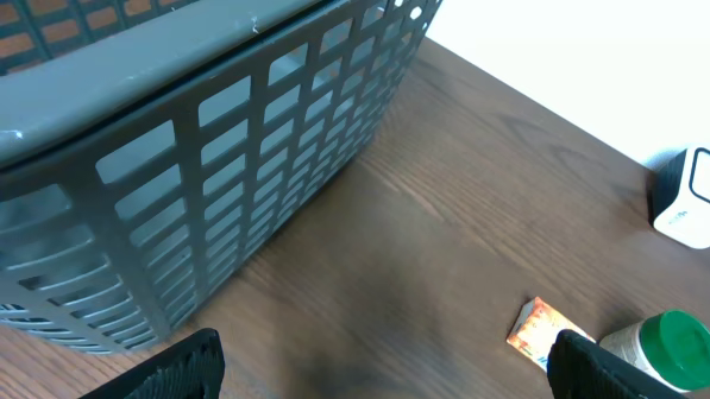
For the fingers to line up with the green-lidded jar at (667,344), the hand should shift ten inches right.
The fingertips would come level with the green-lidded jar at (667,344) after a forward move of seven inches.
